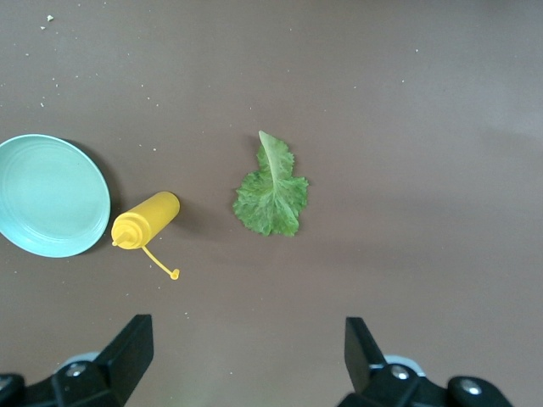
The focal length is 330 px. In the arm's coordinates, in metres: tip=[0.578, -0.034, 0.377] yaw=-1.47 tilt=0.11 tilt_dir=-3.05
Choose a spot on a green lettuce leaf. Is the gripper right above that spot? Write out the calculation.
Green lettuce leaf: pixel (272, 197)
Spot straight below the gripper: (264, 190)
Gap right in the image ≈ 0.012 m
Gap up in the image ≈ -0.010 m
Image right, in the arm's axes = (cos(yaw), sin(yaw)) = (cos(-1.47), sin(-1.47)) = (0.101, -0.995)
Image up, in the arm's axes = (-sin(yaw), cos(yaw)) = (0.995, 0.101)
Move = gap right * image right + gap up * image up = 0.012 * (0.101, -0.995) + (-0.010) * (0.995, 0.101) = (-0.009, -0.013) m
Goal = tip + move = (0.578, -0.034) + (-0.009, -0.013) = (0.569, -0.047) m
Length of the move = sqrt((-0.009)^2 + (-0.013)^2) = 0.016 m
Lined up (within 0.02 m)? 0.016 < 0.02, so yes
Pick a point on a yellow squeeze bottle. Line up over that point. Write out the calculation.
Yellow squeeze bottle: pixel (138, 225)
Spot straight below the gripper: (264, 190)
Gap right in the image ≈ -0.150 m
Gap up in the image ≈ -0.016 m
Image right, in the arm's axes = (cos(yaw), sin(yaw)) = (cos(-1.47), sin(-1.47)) = (0.101, -0.995)
Image up, in the arm's axes = (-sin(yaw), cos(yaw)) = (0.995, 0.101)
Move = gap right * image right + gap up * image up = -0.150 * (0.101, -0.995) + (-0.016) * (0.995, 0.101) = (-0.031, 0.148) m
Goal = tip + move = (0.578, -0.034) + (-0.031, 0.148) = (0.547, 0.114) m
Length of the move = sqrt((-0.031)^2 + 0.148^2) = 0.151 m
Lined up before the move (within 0.02 m)? 0.151 >= 0.02, so no
